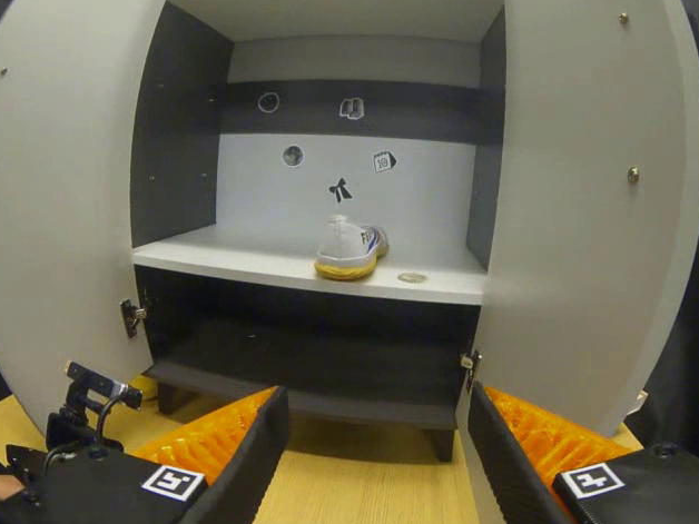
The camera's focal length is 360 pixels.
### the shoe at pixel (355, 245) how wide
Maybe 6.5 cm.

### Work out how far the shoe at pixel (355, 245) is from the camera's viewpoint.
I'd say 38.4 cm.

